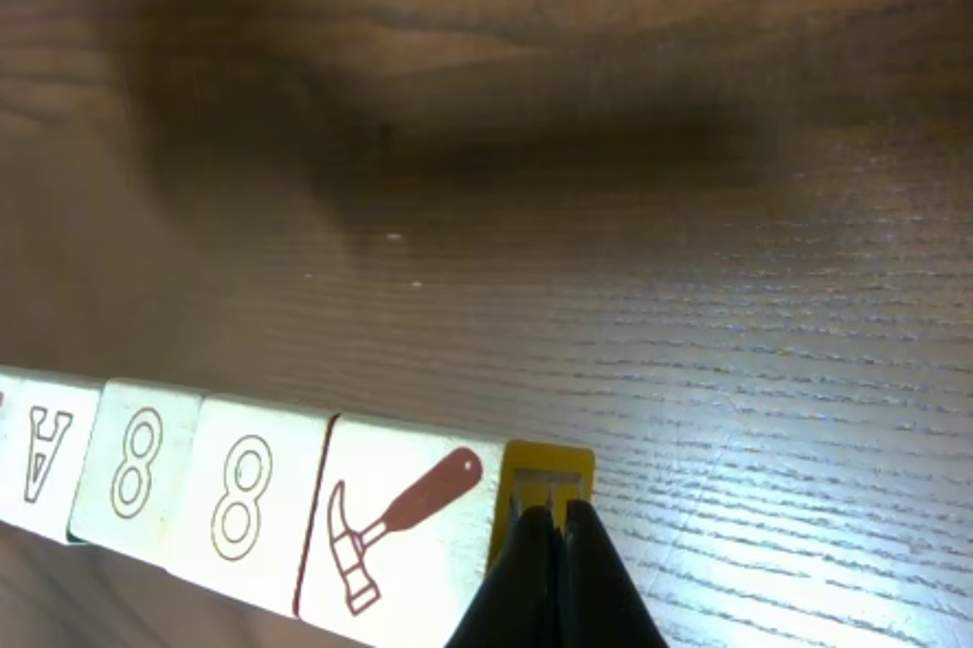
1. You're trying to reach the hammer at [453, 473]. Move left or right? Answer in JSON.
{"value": "left"}
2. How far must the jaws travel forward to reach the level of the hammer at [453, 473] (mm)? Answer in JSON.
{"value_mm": 15}
